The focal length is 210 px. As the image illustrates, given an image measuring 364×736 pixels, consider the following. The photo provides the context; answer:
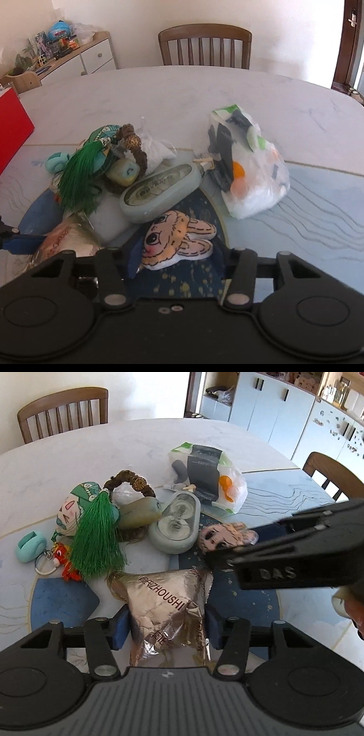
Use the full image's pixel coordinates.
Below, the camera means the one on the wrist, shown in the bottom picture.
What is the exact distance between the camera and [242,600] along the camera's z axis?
0.633ft

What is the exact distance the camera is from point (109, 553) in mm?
175

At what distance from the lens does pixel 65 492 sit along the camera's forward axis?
9.76 inches

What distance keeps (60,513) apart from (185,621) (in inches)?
6.32

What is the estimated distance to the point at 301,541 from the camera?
101mm

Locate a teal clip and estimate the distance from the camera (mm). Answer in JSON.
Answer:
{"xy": [29, 546], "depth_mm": 168}

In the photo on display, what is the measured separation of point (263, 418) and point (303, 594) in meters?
2.28

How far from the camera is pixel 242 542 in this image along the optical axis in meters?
0.18

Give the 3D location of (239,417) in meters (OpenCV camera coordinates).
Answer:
(0.703, -1.596, 2.025)

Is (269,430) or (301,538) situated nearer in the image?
(301,538)

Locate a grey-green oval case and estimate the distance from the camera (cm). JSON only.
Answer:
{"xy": [175, 525], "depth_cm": 20.0}

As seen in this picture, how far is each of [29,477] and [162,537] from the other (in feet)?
0.87

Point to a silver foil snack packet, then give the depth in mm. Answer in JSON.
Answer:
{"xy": [169, 607], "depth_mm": 124}

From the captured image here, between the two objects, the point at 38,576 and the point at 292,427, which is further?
the point at 292,427

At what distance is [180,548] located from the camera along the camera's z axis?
20.2 cm

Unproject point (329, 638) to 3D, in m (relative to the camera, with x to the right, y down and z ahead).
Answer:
(0.167, 0.092, 0.179)

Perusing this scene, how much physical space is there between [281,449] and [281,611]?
7.101 ft

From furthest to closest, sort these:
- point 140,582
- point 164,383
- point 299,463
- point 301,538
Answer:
point 299,463, point 164,383, point 140,582, point 301,538

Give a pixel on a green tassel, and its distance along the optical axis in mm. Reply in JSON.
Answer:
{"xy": [98, 537], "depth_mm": 167}

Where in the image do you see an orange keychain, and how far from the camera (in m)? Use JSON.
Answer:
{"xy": [66, 563], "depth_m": 0.178}

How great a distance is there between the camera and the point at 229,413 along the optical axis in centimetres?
212.2

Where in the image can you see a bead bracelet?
[133,483]

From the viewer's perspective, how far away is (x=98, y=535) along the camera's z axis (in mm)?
167
